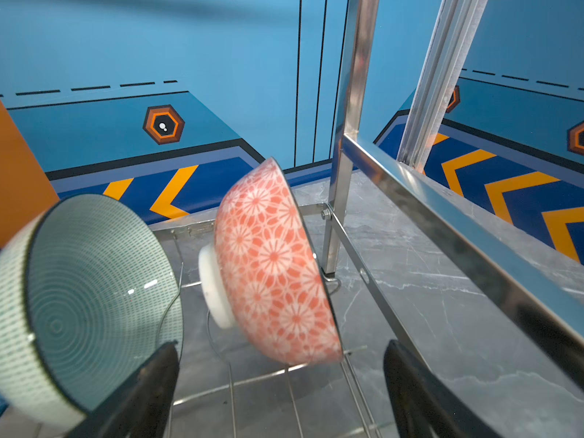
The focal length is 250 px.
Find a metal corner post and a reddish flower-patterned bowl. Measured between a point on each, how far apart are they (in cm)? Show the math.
Metal corner post: pixel (430, 95), depth ≈ 44.5 cm
Reddish flower-patterned bowl: pixel (265, 291), depth ≈ 10.2 cm
Gap in the image plane ≈ 36.2 cm
Depth gap = 44.5 - 10.2 = 34.3 cm
Total distance = √(gap in the image plane² + depth gap²) = √(36.2² + 34.3²) = 49.9 cm
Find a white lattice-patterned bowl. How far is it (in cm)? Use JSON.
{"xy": [82, 288], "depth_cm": 14.9}
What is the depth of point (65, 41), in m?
0.232
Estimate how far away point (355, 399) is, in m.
0.184
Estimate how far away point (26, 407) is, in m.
0.089
